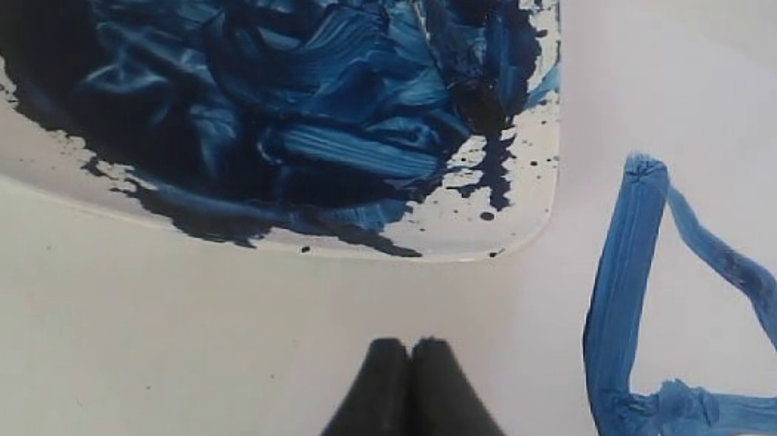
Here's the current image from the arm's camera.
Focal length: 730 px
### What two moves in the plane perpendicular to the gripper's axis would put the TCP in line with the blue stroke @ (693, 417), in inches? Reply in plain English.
Go 4.3 inches to the right and 4.2 inches down.

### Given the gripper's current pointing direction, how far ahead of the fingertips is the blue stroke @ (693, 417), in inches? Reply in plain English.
The blue stroke @ (693, 417) is 5.3 inches ahead.

